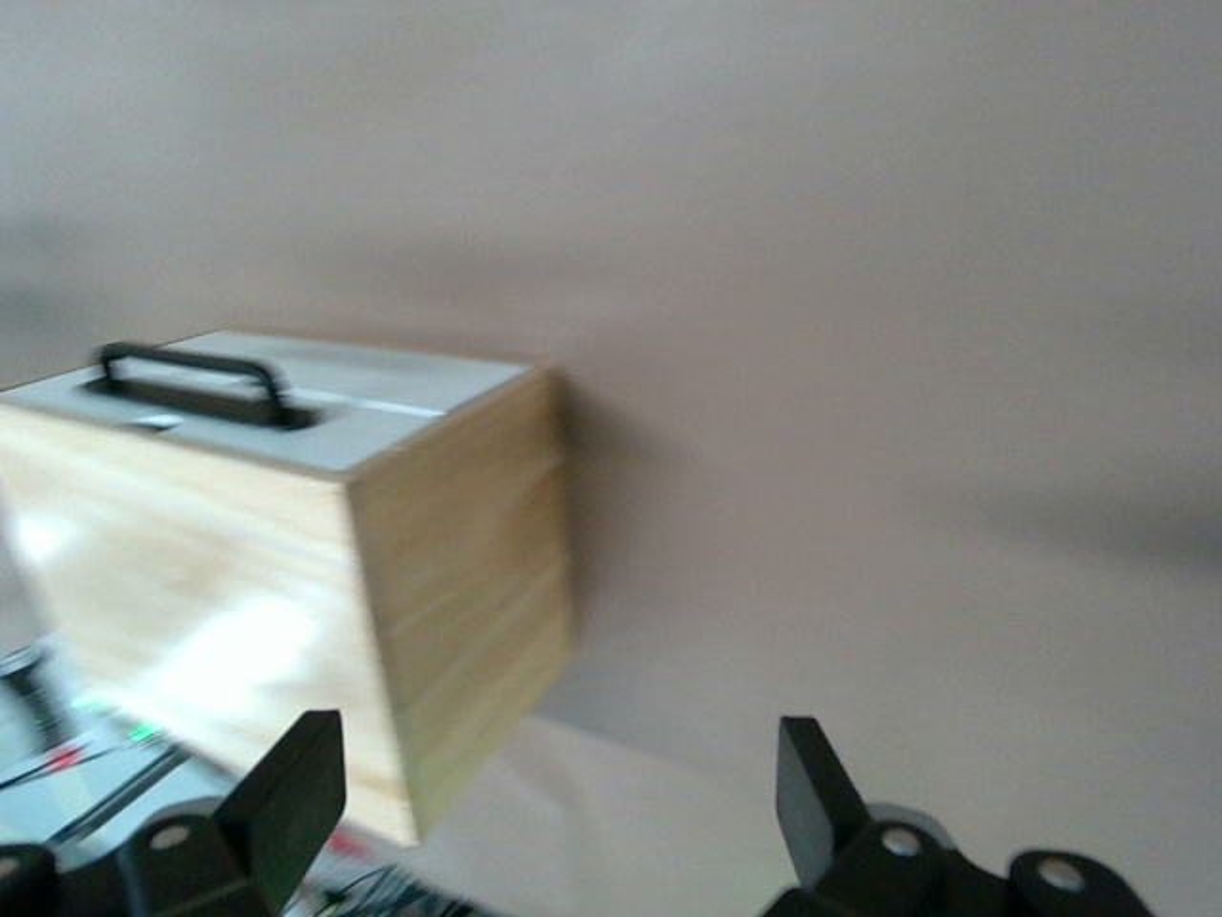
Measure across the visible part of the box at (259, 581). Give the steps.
Physical size ≈ 41.4 cm
Edge pixels: (23, 555), (571, 616)
Size in pixels = sqrt((571 - 23)^2 + (616 - 555)^2) = 551 px
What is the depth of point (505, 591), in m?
0.516
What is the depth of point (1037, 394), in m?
0.394
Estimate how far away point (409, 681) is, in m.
0.435
